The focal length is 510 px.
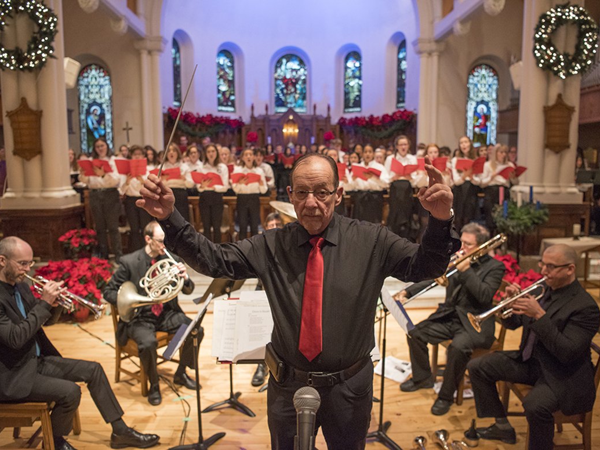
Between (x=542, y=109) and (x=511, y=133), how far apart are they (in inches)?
260

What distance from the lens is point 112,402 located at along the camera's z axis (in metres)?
3.37

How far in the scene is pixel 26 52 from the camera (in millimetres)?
6470

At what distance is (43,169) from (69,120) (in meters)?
6.44

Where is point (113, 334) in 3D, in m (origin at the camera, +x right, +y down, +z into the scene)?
(-1.97, 1.16, 5.37)

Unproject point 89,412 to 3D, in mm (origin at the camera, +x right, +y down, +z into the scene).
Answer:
(-1585, 1408, 3841)

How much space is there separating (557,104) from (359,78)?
958 centimetres

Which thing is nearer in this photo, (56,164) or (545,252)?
(545,252)

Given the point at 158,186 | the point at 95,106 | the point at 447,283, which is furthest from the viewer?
the point at 95,106

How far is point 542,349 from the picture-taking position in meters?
3.14

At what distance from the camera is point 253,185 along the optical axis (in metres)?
7.12

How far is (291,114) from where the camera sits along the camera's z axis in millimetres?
15233

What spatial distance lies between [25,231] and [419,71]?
10.8 m

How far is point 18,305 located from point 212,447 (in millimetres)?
1534

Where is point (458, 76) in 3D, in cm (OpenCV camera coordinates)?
(399, -372, 1284)

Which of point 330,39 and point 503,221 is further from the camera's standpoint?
point 330,39

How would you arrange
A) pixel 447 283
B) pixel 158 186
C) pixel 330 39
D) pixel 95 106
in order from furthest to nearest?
pixel 330 39 → pixel 95 106 → pixel 447 283 → pixel 158 186

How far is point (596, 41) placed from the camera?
23.2 feet

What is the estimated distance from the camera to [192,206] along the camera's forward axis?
768 centimetres

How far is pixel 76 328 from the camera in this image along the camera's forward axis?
5588 mm

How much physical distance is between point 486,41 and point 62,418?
13.1m

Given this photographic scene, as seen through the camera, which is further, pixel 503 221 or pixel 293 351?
pixel 503 221

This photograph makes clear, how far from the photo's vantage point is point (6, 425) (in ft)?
9.95
